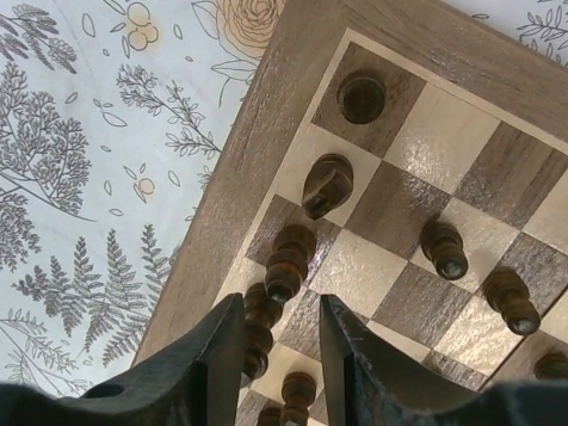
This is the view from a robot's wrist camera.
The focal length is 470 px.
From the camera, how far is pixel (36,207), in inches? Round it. 9 inches
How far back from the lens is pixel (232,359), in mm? 132 millimetres
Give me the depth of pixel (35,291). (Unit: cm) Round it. 25 centimetres
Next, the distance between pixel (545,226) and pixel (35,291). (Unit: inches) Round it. 10 inches
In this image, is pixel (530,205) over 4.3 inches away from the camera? yes
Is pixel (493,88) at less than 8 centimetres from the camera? no
